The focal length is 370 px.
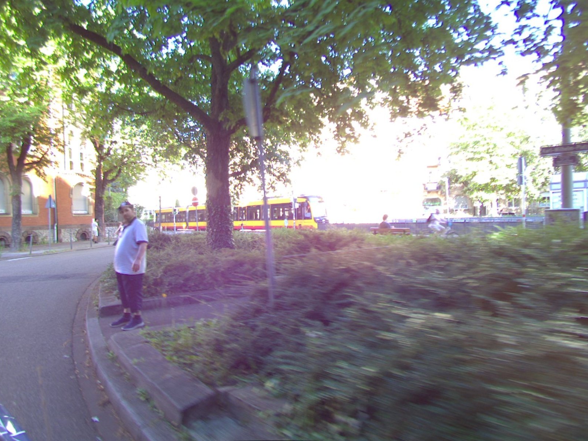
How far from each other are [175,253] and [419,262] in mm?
6137

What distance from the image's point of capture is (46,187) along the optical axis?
1005 inches

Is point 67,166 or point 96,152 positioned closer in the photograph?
point 96,152

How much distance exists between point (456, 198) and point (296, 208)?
3084cm

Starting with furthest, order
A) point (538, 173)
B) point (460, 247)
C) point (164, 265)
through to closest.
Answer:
point (538, 173)
point (164, 265)
point (460, 247)

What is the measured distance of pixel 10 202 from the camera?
2279 cm

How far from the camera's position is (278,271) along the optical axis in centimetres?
707

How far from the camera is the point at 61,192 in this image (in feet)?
87.2

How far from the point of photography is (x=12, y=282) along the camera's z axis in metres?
9.47

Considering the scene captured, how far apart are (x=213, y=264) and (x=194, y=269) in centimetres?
44

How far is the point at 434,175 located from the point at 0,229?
49.9 meters

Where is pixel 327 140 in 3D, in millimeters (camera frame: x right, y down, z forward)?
(1319, -3041, 14514)

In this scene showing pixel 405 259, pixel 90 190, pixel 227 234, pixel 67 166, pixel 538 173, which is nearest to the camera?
pixel 405 259

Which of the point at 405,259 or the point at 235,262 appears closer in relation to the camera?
the point at 405,259

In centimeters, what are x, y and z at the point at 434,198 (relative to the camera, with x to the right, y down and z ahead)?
(2072, -312, 5513)

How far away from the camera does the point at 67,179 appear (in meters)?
27.1

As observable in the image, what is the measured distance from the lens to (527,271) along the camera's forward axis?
268 centimetres

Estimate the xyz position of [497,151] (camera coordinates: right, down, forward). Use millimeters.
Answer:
(19497, -6411, 36185)

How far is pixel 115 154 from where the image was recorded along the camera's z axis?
25352mm

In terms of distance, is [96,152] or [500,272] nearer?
[500,272]

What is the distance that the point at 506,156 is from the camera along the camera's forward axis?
121 feet

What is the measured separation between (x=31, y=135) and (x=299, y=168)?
14476 mm

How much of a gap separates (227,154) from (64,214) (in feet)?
74.3
